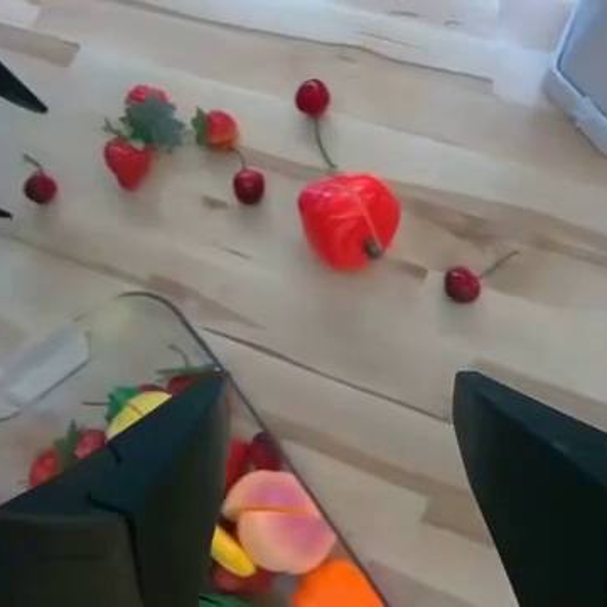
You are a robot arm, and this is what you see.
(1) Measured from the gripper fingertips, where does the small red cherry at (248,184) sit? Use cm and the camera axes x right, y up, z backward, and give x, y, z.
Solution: (-4.8, 9.5, -25.6)
